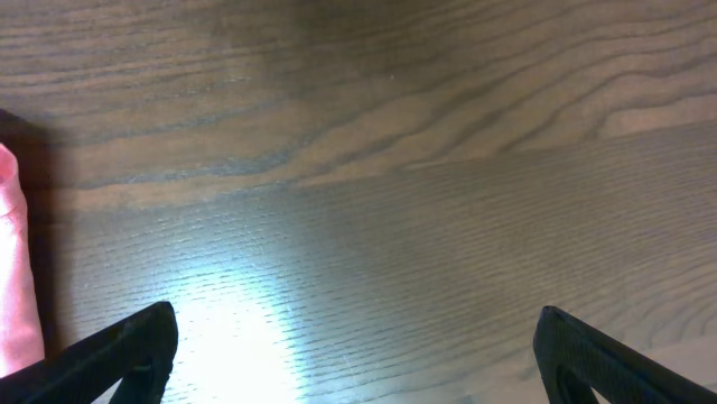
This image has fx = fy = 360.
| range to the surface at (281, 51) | 0.221 m |
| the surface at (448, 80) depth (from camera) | 0.239 m |
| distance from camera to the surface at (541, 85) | 0.249 m |
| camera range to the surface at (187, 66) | 0.214 m |
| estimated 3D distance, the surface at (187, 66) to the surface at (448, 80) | 0.163 m |
